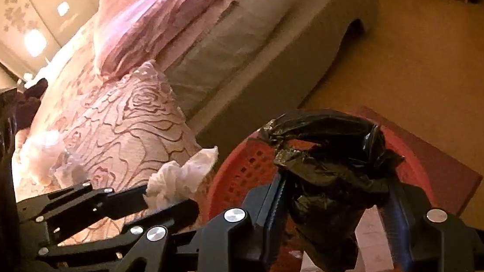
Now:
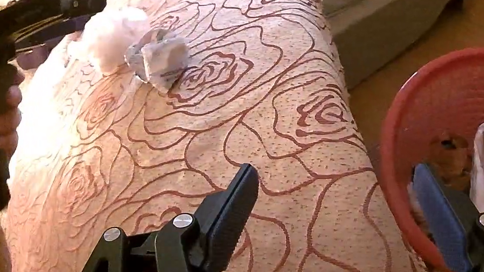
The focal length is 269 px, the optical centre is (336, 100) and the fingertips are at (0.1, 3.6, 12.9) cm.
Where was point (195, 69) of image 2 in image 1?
[90, 181]
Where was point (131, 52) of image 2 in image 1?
[51, 174]
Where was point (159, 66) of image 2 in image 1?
[69, 183]
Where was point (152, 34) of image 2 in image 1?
[62, 155]
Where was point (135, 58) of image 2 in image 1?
[54, 179]
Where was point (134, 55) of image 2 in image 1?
[53, 176]
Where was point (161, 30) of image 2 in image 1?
[67, 151]
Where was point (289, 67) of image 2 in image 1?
[130, 178]
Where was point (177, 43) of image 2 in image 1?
[75, 165]
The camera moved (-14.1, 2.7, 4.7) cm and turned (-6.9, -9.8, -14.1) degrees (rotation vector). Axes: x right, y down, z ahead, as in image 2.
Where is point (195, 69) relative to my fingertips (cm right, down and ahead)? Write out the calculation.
Same point in image 1: (90, 181)
Lens distortion: too large to triangulate
Depth by eye ≈ 21.2 cm
Right of the camera ≈ -12.3 cm
Down from the camera ≈ -2.8 cm
Offset = (right, down, depth) - fingertips = (-12.3, -2.8, 21.2) - (0.1, 3.6, 12.9) = (-12.4, -6.4, 8.3) cm
Between the fingers? no
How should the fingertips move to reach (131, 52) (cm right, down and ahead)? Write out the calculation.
Same point in image 1: (51, 174)
Lens distortion: too large to triangulate
Depth by eye ≈ 20.7 cm
Right of the camera ≈ -20.4 cm
Down from the camera ≈ -4.8 cm
Offset = (right, down, depth) - fingertips = (-20.4, -4.8, 20.7) - (0.1, 3.6, 12.9) = (-20.5, -8.4, 7.8) cm
Between the fingers? no
